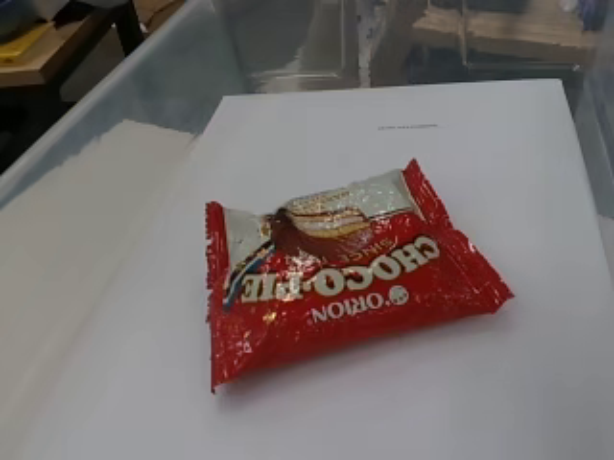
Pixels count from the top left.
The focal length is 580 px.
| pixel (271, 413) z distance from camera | 21.2 centimeters. |
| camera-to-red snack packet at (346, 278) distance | 22.5 centimeters. |
